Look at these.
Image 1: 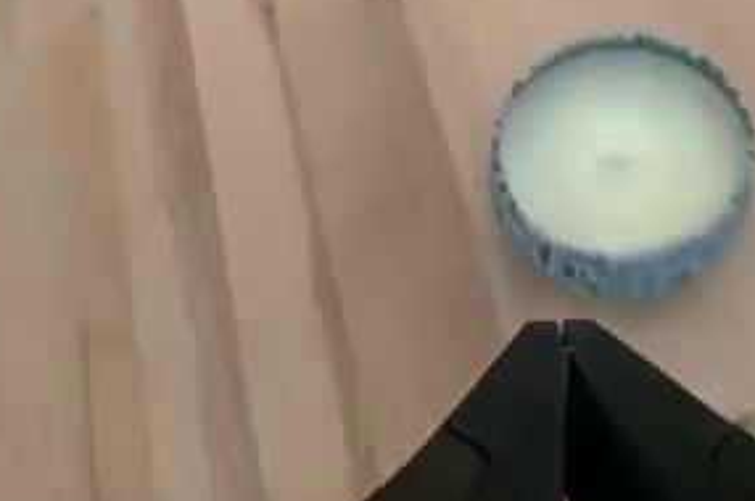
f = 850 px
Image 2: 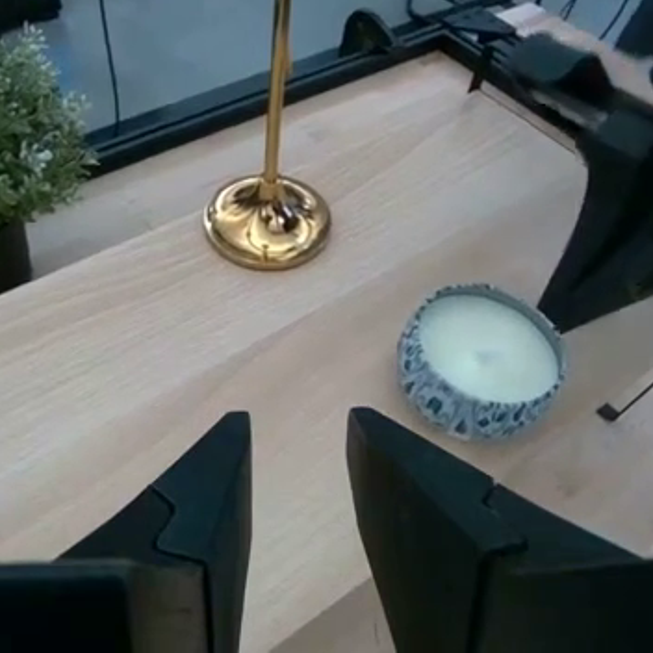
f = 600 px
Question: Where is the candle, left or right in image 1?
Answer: right

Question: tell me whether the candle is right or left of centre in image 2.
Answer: right

